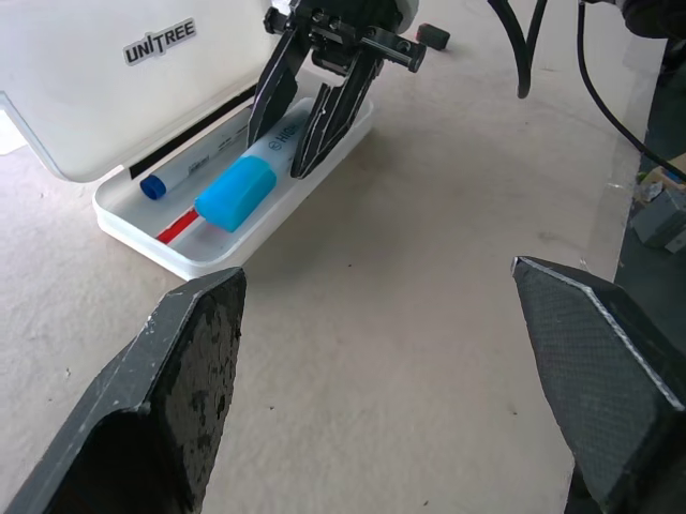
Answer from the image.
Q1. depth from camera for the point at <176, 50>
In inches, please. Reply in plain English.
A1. Somewhere near 9.6 in.

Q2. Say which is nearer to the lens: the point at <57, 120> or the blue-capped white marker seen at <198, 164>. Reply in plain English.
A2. The nearer one is the point at <57, 120>.

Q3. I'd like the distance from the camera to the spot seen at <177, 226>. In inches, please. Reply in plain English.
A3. I'd estimate 9.1 in.

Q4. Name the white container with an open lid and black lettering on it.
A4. A pencil case

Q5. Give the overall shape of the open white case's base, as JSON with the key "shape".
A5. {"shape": "rounded rectangle"}

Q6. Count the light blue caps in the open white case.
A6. One

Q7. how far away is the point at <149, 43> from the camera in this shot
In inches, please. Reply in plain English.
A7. Close to 9.1 in.

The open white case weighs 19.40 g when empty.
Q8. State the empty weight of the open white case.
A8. The open white case weighs 19.40 g when empty.

